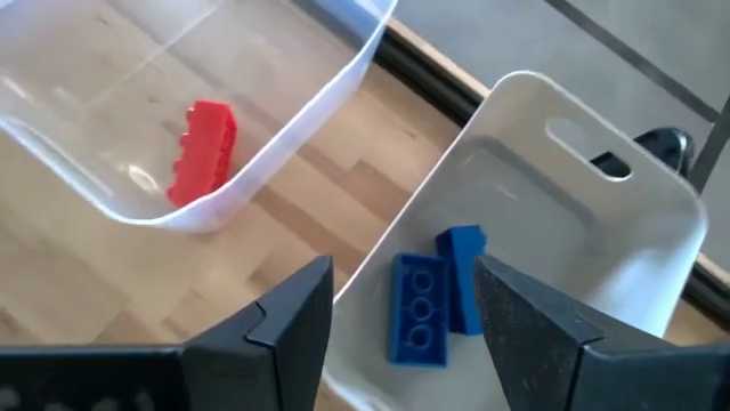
What's the range from the camera to the blue block located at x=419, y=313?
[1] 22 centimetres [2] 11 centimetres [3] 5 centimetres
1

How much does the wrist need to advance for the fingertips to be even with the red block located at x=201, y=166?
[1] 11 centimetres [2] 17 centimetres
1

In the picture from the camera on the wrist, what's the up/down difference between the blue block located at x=419, y=313 and the gripper's direction line?
[1] up 8 centimetres [2] down 8 centimetres
2

